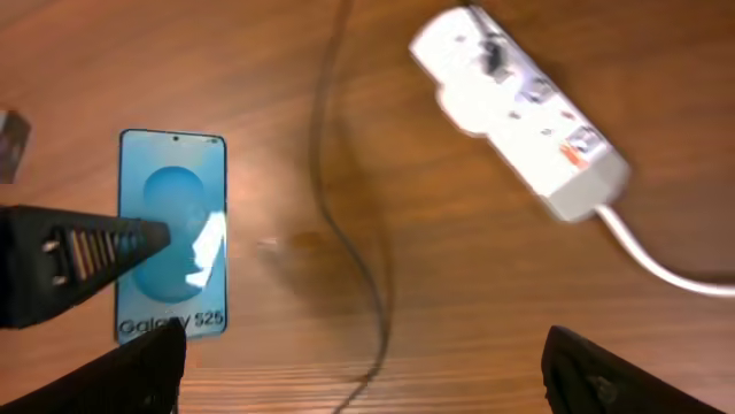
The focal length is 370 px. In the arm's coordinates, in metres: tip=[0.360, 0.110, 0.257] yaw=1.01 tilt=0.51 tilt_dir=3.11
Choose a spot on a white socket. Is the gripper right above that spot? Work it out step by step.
White socket: at (517, 109)
Going straight down, the gripper lands at: (441, 244)
Gap right in the image ~ 0.063 m
Gap up in the image ~ 0.114 m
Image right, in the arm's axes = (cos(yaw), sin(yaw)) = (cos(1.01), sin(1.01)) = (0.532, 0.847)
Image up, in the arm's axes = (-sin(yaw), cos(yaw)) = (-0.847, 0.532)
Move = gap right * image right + gap up * image up = 0.063 * (0.532, 0.847) + 0.114 * (-0.847, 0.532) = (-0.063, 0.114) m
Goal = tip + move = (0.360, 0.110) + (-0.063, 0.114) = (0.297, 0.224) m
Length of the move = sqrt((-0.063)**2 + 0.114**2) = 0.130 m
Lined up (within 0.02 m)? 0.130 >= 0.02, so no
